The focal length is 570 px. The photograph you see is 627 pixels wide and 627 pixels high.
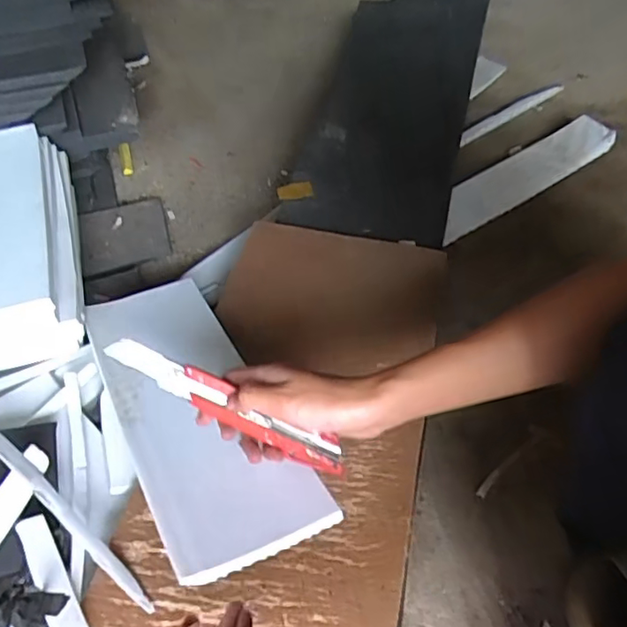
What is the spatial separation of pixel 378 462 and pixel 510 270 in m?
0.357

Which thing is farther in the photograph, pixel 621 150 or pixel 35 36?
pixel 621 150

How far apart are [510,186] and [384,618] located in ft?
2.114

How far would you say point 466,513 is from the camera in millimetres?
540

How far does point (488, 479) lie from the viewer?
0.559 m

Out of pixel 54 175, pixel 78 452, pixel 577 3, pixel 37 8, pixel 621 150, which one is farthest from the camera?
pixel 577 3

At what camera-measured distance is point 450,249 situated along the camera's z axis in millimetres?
754

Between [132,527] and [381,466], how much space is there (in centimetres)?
20.9

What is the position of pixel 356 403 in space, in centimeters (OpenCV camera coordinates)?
(2.8, 5.9, 37.5)

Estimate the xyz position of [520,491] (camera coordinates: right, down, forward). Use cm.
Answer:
(20.1, 17.2, 55.2)

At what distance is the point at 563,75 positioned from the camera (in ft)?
3.543

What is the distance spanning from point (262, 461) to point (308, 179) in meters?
0.418

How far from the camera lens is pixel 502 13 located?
1.189 metres

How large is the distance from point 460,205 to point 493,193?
0.222 feet

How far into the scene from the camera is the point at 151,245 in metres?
0.743

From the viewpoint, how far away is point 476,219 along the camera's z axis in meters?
0.797

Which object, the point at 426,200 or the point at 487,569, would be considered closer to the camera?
the point at 487,569

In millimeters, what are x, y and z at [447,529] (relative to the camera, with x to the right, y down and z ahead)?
(124, 201, 530)

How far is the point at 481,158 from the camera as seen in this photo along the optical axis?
0.877m

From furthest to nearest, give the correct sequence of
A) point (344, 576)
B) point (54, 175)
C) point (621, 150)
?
point (621, 150) → point (54, 175) → point (344, 576)

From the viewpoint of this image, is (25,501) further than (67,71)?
No

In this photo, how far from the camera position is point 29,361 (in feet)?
1.795
